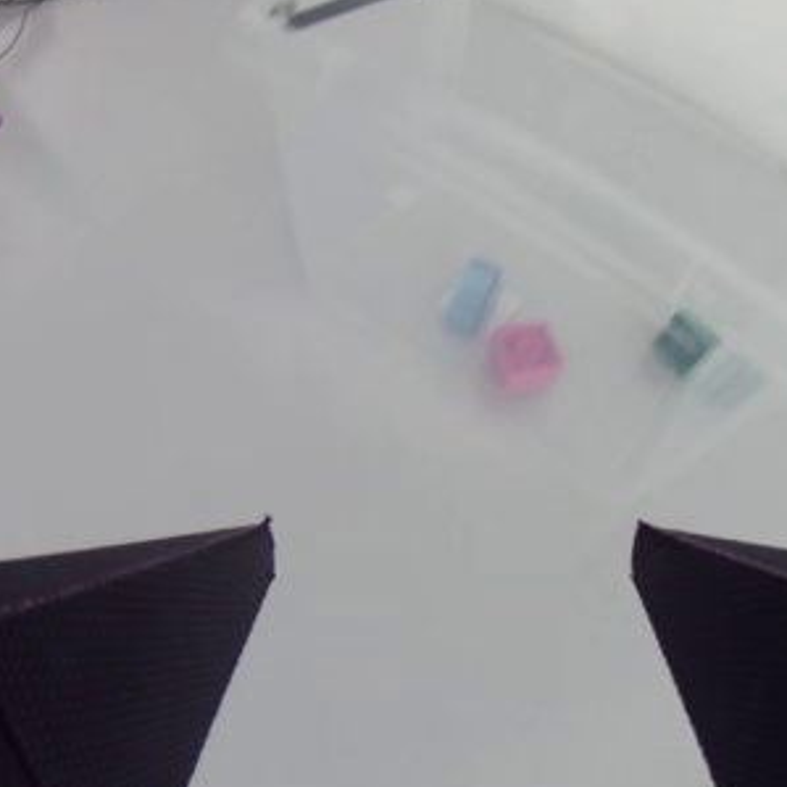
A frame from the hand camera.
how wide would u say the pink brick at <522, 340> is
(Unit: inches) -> 1.6 inches
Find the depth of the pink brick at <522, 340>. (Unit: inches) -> 13.6 inches
